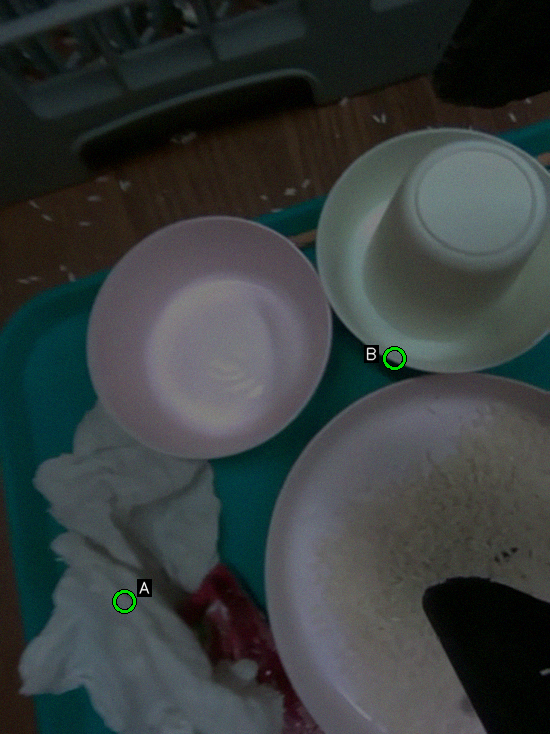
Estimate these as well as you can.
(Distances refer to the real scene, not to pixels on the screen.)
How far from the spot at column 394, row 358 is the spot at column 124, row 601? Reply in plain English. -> Straight line: 6.2 inches.
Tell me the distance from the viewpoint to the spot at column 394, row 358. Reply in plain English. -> Looks like 8.8 inches.
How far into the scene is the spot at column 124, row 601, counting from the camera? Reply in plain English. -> 8.5 inches or so.
